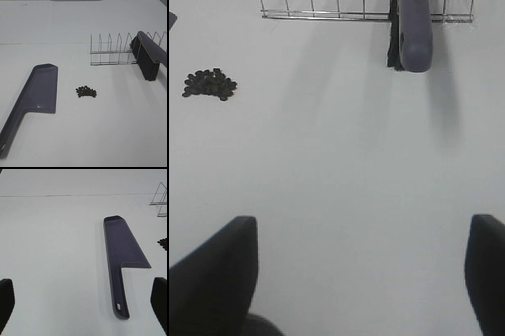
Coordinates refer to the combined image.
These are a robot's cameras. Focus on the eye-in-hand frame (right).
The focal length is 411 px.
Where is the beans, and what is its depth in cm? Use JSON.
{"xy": [210, 84], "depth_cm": 51.0}
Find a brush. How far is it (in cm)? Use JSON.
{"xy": [414, 15], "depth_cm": 34.8}
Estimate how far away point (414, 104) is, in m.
0.474
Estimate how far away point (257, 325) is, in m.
0.330
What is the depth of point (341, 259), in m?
0.360
